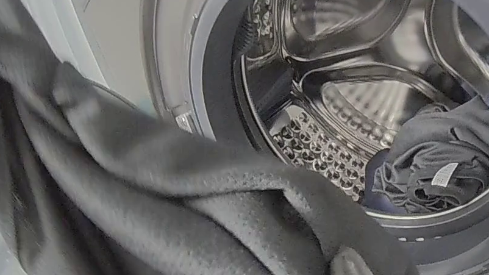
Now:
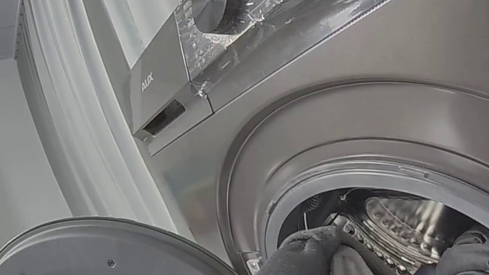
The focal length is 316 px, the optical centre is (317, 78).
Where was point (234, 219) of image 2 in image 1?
[161, 58]
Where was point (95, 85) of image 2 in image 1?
out of view
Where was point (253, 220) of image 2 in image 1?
[180, 52]
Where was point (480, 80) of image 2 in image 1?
out of view
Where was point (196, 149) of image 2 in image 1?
out of view
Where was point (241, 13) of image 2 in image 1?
out of view
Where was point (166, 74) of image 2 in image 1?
out of view
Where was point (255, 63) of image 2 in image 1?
out of view
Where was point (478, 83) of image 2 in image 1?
out of view
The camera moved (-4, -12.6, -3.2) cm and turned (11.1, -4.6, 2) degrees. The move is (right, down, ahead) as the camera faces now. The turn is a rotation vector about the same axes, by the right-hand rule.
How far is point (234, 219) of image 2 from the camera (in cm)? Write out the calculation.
Match in image 1: (161, 58)
Lens distortion: too large to triangulate
Estimated depth ≈ 37.0 cm
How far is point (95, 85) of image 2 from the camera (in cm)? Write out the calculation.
Match in image 1: out of view, so can't triangulate
Estimated depth ≈ 134.4 cm
